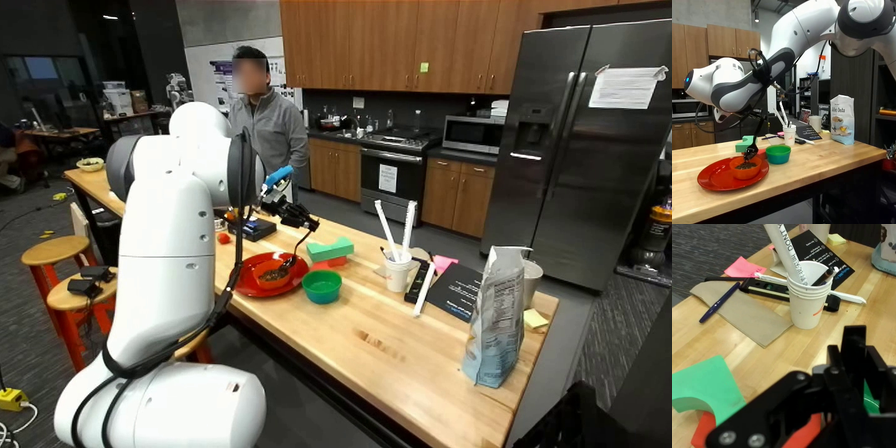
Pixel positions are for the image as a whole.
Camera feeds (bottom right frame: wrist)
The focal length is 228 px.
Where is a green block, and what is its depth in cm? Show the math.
Position in the image: (706, 382)
Endpoints: (674, 409), (734, 379)
Apparent span = sqrt((734 - 674)^2 + (409 - 379)^2) = 67 px
Physical span ≈ 8.0 cm
Depth = focal length * physical span / apparent span = 228 * 8.0 / 67 = 27.2 cm
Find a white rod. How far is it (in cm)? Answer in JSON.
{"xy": [786, 252], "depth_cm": 32.2}
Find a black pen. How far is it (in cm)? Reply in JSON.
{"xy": [826, 275], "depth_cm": 34.5}
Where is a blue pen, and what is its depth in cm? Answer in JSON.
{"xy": [720, 303], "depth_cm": 48.2}
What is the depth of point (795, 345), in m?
0.432
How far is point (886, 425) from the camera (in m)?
0.088
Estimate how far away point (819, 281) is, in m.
0.363
